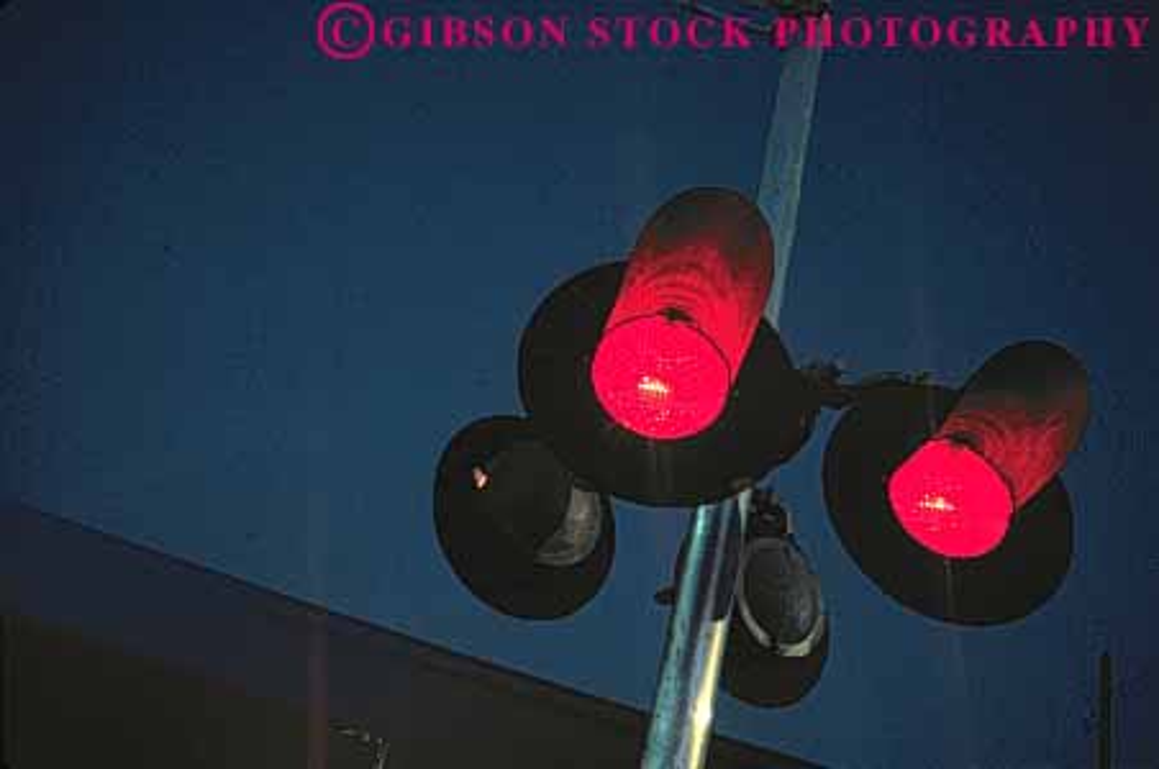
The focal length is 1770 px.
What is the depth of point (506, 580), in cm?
455.8
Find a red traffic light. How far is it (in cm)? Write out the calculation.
Position in the image: (670, 362)
Edge pixels: (624, 498), (729, 190)
Span in pixels = √((729 − 624)² + (498 − 190)²) = 325 px
True span ≈ 65.0 cm
Distance = focal length × true span ÷ span in pixels = 1770 × 65.0 ÷ 325 = 354.0 cm
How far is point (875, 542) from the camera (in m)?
4.343
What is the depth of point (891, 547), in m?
4.305
